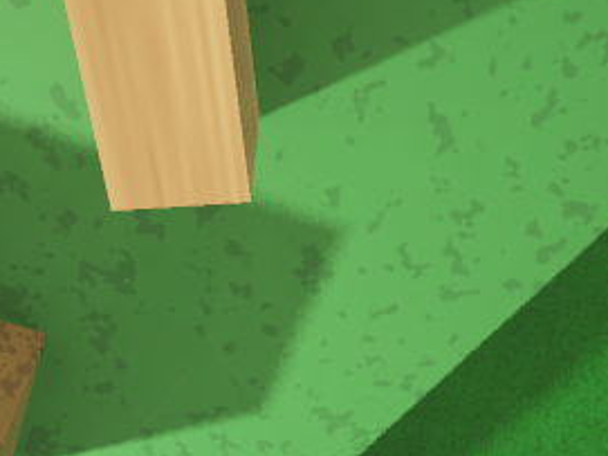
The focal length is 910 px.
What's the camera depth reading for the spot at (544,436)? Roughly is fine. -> 81 cm
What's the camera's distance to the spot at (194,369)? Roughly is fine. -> 31 cm
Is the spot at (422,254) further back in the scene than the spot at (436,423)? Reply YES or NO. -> NO
